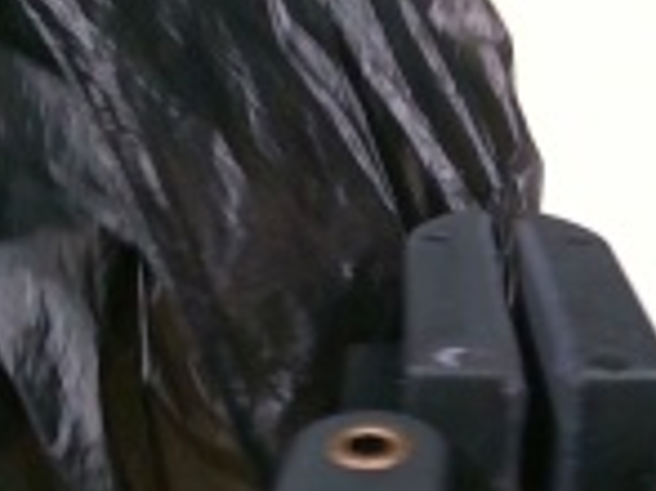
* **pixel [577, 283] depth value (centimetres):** 9.0
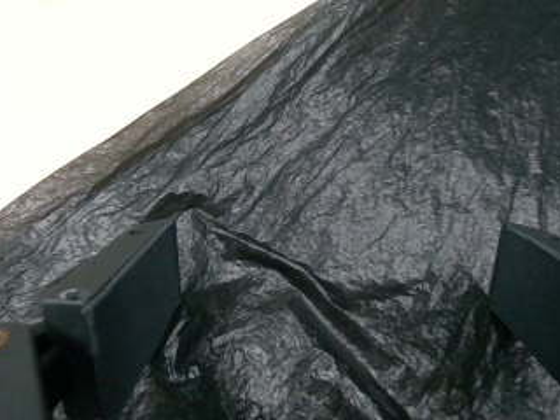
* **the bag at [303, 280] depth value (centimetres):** 11.3
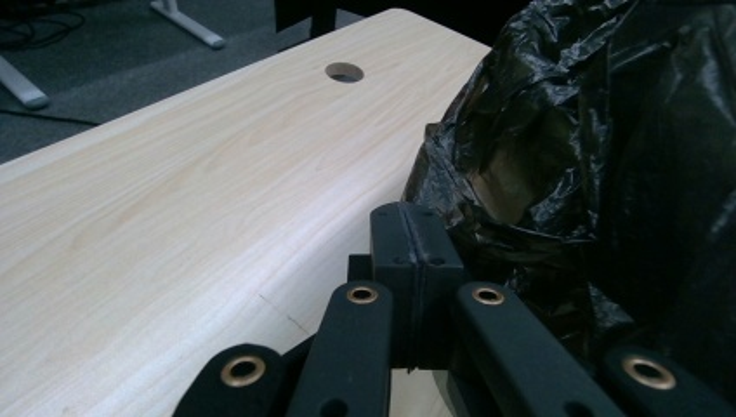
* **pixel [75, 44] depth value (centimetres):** 158.4
